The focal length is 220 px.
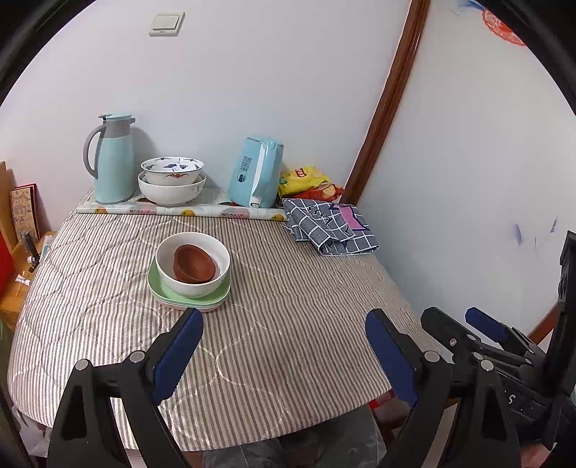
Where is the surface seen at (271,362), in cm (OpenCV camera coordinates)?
(-2.0, 17.1, 30.6)

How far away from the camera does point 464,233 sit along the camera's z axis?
464 mm

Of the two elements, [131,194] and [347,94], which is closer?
[131,194]

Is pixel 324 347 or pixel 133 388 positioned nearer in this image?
pixel 133 388

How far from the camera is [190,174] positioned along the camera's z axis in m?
0.49

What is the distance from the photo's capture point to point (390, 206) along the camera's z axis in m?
0.73

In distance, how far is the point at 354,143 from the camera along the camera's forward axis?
763mm

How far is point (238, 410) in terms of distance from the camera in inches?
9.13

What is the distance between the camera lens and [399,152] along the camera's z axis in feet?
2.18

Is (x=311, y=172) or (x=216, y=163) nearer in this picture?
(x=216, y=163)

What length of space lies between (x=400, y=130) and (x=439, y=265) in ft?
1.62

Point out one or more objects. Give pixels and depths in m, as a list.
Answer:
- green plates (189, 301): 0.312 m
- kettle (115, 165): 0.410 m
- snack bags (310, 183): 0.689 m

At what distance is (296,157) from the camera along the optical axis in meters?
0.73

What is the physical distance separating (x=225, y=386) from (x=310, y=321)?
0.19m

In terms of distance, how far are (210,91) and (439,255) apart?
0.83 meters

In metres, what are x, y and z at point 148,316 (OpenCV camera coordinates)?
(-0.216, 0.105, 0.292)

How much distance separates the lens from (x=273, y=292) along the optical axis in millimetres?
421

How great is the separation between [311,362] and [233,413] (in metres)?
0.15
